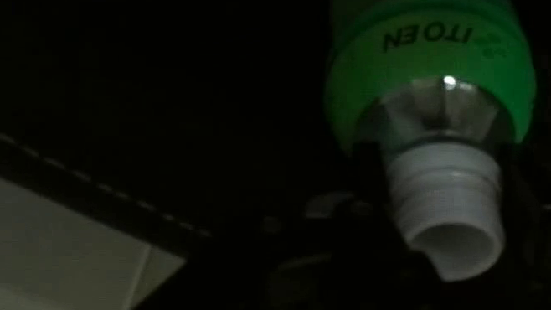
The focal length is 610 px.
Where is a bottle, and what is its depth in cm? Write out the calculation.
Location: (429, 93)
Edges: (325, 102), (518, 24)
Size in pixels = √((518 - 325)² + (102 - 24)²) = 208 px
Actual size ≈ 6.1 cm
Depth = focal length · actual size / size in pixels = 610 · 6.1 / 208 = 17.9 cm
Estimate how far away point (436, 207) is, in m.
0.144
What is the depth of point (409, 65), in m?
0.171
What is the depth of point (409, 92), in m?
0.168
